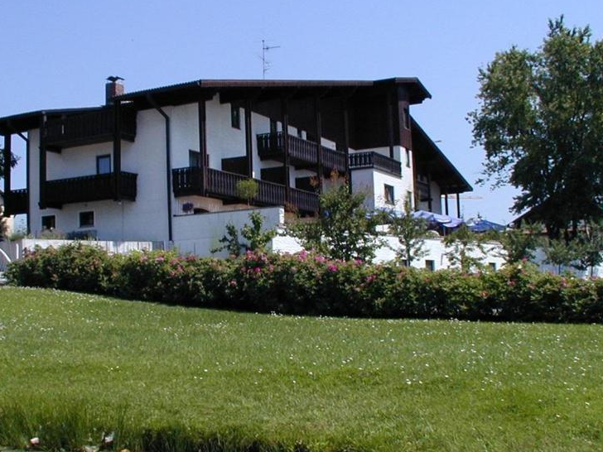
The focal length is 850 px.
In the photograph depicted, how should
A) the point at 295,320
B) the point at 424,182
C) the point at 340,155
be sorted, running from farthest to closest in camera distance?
1. the point at 424,182
2. the point at 340,155
3. the point at 295,320

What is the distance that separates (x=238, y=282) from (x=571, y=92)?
31.0 m

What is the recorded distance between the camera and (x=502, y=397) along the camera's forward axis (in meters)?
9.63

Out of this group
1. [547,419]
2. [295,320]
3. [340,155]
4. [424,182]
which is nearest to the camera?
[547,419]

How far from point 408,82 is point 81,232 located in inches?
802

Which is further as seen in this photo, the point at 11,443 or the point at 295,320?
the point at 295,320

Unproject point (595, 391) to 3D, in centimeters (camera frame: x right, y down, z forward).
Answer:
(332, 188, 967)

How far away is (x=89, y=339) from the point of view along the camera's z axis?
15082mm

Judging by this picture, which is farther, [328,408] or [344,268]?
[344,268]

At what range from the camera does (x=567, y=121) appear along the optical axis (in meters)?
46.9

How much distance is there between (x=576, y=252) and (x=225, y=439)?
96.8 ft

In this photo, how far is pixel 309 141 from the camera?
42075 millimetres

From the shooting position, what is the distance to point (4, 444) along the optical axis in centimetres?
997

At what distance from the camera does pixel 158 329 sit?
1665cm

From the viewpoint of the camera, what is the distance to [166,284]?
2321 centimetres

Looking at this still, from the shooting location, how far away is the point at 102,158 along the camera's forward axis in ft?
120

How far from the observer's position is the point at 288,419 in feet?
31.2

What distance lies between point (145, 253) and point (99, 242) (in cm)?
491

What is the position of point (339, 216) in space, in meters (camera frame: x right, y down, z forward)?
(1.20, -0.30, 27.29)

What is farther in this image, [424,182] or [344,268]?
[424,182]

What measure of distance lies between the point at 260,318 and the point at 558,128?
106 ft

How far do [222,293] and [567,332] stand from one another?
9.29 meters

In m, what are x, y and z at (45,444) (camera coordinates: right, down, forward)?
(-2.97, 2.54, 9.77)
